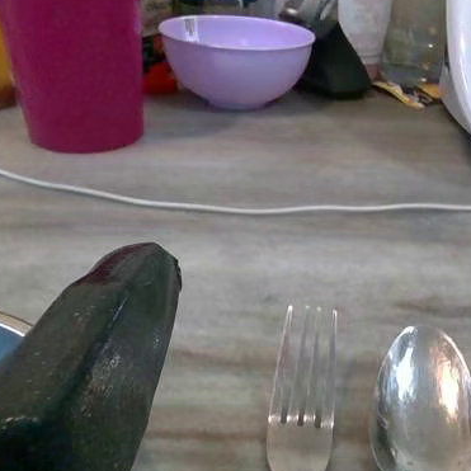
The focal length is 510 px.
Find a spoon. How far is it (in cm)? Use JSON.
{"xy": [429, 415], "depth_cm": 16.9}
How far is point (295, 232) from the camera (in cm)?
30.0
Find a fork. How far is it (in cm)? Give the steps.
Position in the image: (300, 415)
Edges: (267, 426), (333, 429)
Size in the image = sqrt((333 - 267)^2 + (429 - 426)^2) = 66 px
Actual size ≈ 2.3 cm
Depth = focal length * actual size / size in the image = 510 * 2.3 / 66 = 17.8 cm
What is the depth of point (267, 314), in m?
0.24
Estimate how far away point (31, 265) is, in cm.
25.4
